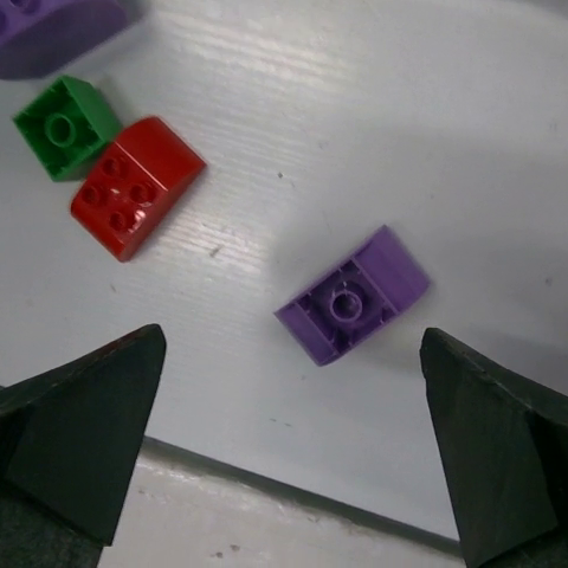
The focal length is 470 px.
Going by the photo, to move the green brick @ <68, 124> to where the small purple brick @ <375, 284> is, would you go right or left?
a) right
b) left
a) right
For reaching the green brick @ <68, 124>, does the small purple brick @ <375, 284> go up or down in the picture?
a) down
b) up
b) up
Is the green brick @ <68, 124> too big across to fit between gripper fingers set to 60 mm?
a) Yes
b) No
b) No
Would a 79 mm gap between the fingers be too small for the small purple brick @ <375, 284>?
a) No
b) Yes
a) No
